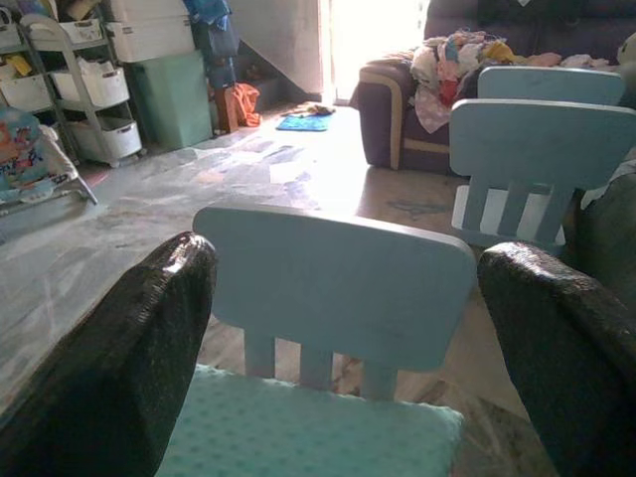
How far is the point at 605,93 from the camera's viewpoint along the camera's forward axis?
42.81 inches

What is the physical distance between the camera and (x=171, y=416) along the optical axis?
7.6cm

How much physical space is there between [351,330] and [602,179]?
738 millimetres

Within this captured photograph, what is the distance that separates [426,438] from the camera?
450mm

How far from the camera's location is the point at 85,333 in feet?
0.204

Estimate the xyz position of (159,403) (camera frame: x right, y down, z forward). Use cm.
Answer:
(-2.8, 3.0, 7.0)

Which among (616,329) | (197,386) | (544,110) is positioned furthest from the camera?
(544,110)

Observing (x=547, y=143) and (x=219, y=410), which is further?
(x=547, y=143)

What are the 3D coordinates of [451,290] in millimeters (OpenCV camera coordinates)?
(153, 69, 468)

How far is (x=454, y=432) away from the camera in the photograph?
0.465 meters

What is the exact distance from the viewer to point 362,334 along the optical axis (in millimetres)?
533

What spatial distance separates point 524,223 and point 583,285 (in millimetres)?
1104

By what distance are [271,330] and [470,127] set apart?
662 millimetres

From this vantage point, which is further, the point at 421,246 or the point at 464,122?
the point at 464,122

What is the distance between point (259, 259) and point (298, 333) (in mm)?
120

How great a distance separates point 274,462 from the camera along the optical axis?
1.408 ft

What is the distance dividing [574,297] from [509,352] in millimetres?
25

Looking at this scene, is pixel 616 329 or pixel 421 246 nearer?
pixel 616 329

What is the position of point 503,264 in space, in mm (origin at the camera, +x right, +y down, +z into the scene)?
(41, 8, 90)

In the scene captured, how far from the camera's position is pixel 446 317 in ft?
1.580

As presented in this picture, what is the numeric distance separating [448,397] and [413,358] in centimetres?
58.5

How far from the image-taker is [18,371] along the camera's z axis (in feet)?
3.705

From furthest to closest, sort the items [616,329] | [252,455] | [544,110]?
[544,110], [252,455], [616,329]
